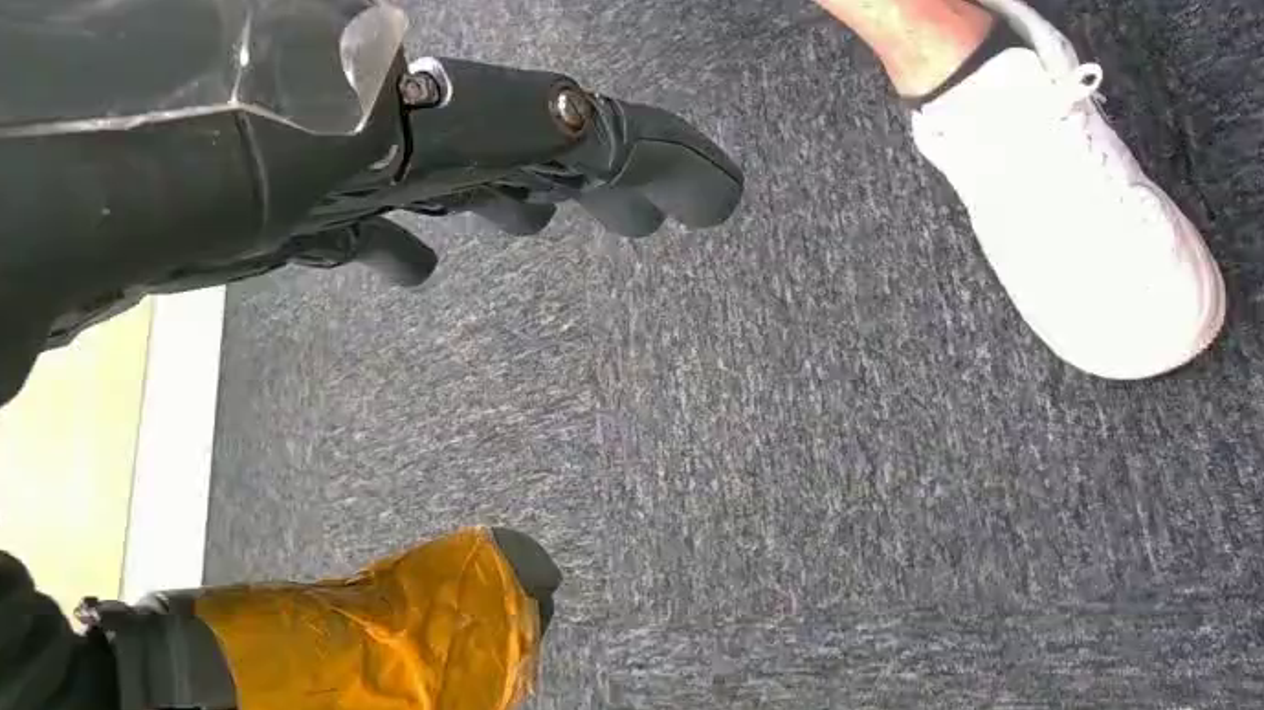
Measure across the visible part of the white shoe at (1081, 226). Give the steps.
Physical size ≈ 20.4 cm
Edges: (983, 65), (1169, 369)
Size in pixels = sqrt((1169 - 983)^2 + (369 - 65)^2) = 356 px
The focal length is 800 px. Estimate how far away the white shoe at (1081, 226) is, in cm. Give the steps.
Depth = focal length * physical size / size in pixels = 800 * 20.4 / 356 = 45.8 cm
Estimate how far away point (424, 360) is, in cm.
99.0
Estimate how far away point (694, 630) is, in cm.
66.2
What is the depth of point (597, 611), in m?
0.732
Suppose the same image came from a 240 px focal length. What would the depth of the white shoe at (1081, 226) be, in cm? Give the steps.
Depth = focal length * physical size / size in pixels = 240 * 20.4 / 356 = 13.8 cm
